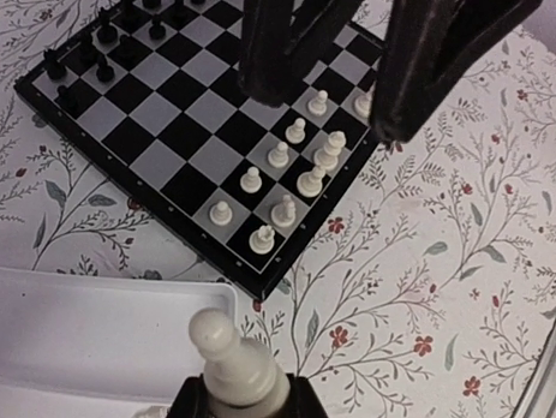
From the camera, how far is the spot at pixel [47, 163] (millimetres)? About 299 millimetres.
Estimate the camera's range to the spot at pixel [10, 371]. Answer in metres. Looks like 0.239 metres.
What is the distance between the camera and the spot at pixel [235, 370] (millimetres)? Maybe 75 millimetres.
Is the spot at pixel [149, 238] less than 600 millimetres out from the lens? yes
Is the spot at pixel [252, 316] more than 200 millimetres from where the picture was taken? yes
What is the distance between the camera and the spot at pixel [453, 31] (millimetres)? Roughly 91 millimetres.
